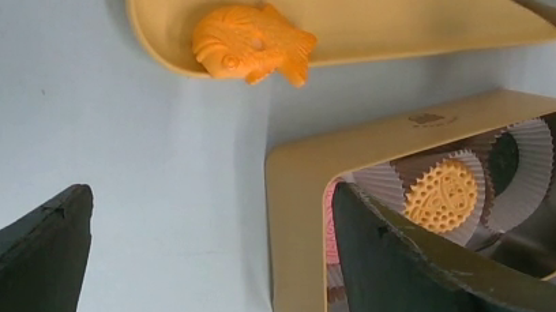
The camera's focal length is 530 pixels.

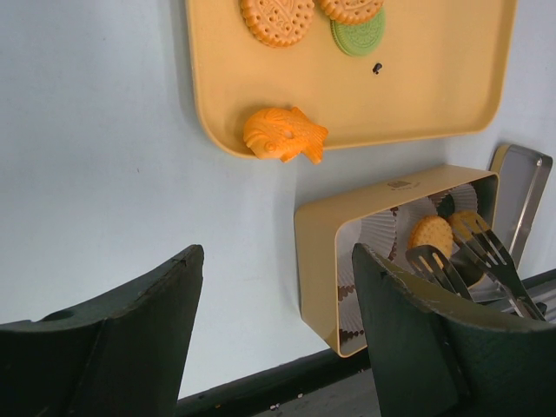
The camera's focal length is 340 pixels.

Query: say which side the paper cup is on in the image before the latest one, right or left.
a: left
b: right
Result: b
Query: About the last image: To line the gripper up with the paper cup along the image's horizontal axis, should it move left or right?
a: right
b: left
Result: a
